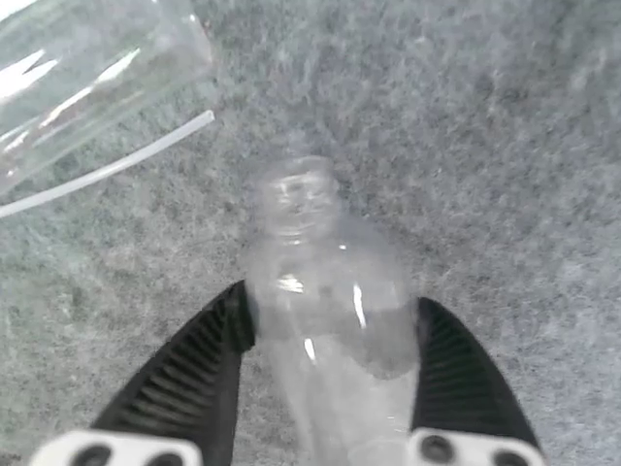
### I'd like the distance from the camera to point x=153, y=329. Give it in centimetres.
16.4 cm

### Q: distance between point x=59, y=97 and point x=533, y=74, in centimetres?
15.1 cm

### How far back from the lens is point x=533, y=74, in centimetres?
14.2 cm

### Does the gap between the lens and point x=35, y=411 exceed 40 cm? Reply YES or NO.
NO

